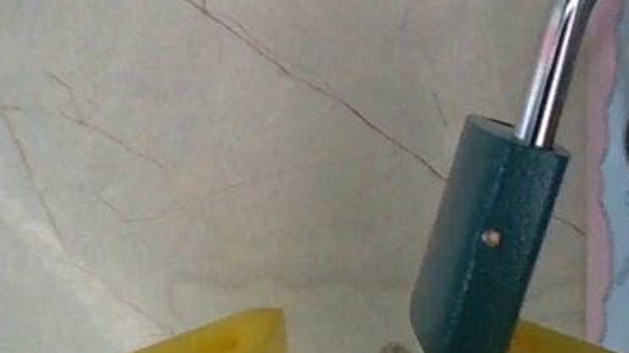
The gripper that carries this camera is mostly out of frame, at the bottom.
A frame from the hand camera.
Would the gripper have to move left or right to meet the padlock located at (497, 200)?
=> right
